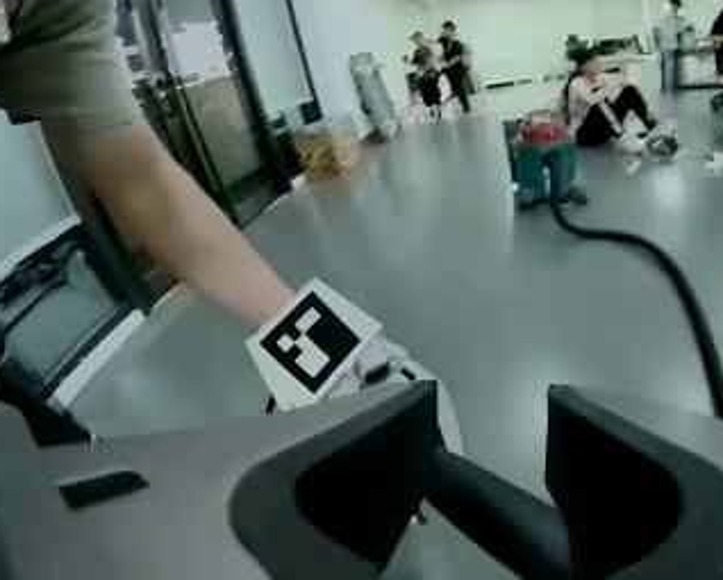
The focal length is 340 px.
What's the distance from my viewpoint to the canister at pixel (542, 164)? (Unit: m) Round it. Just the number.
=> 1.4
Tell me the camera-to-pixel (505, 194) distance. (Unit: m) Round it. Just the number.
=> 1.9
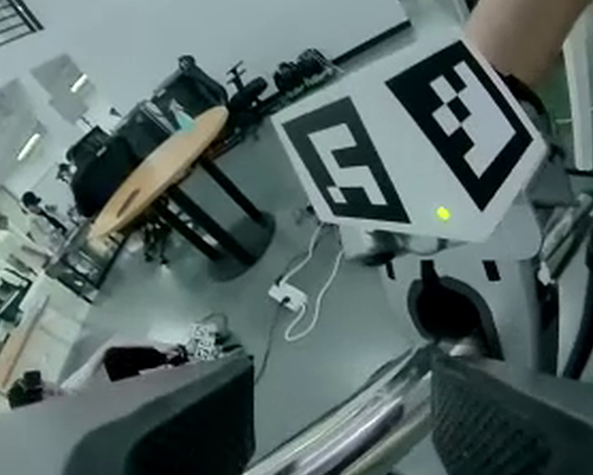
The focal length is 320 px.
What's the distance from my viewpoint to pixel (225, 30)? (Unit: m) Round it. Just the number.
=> 3.3
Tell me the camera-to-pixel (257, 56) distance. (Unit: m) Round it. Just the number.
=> 3.5
